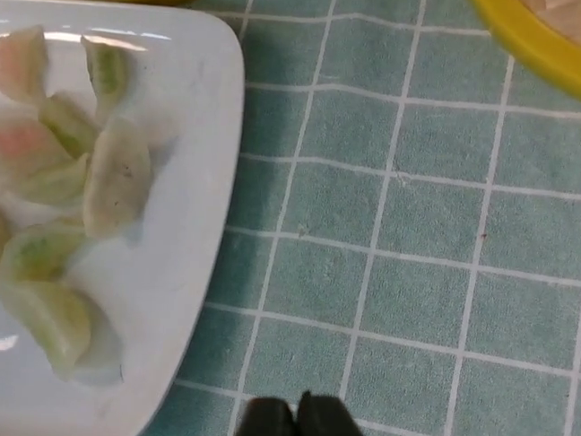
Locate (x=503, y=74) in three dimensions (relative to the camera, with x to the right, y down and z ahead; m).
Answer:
(0.103, -0.070, 0.401)

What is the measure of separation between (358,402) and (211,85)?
0.178 metres

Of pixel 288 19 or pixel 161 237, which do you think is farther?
pixel 288 19

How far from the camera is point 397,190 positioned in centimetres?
39.4

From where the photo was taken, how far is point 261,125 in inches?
16.65

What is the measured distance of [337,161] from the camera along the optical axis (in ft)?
1.331

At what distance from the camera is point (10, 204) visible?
0.435 m

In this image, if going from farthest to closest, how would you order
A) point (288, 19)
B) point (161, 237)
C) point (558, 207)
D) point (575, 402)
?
point (288, 19), point (161, 237), point (558, 207), point (575, 402)

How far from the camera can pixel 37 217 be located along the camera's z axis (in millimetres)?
429

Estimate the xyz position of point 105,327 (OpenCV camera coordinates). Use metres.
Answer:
(-0.093, 0.055, 0.403)

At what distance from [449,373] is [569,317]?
57 millimetres

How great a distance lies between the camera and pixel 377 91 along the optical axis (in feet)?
1.356

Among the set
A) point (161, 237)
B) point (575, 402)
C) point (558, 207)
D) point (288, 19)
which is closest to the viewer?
point (575, 402)

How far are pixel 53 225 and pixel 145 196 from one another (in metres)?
0.050

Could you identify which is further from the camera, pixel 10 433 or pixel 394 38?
pixel 394 38

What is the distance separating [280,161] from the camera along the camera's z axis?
41.3cm

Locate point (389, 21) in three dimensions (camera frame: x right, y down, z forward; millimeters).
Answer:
(51, -101, 425)

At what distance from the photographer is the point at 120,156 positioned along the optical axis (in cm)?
41.6

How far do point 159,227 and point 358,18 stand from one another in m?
0.150

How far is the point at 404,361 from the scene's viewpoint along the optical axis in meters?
0.367

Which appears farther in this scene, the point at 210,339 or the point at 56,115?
the point at 56,115

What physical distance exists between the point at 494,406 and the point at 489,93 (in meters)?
0.150

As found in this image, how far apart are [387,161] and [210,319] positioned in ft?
0.382
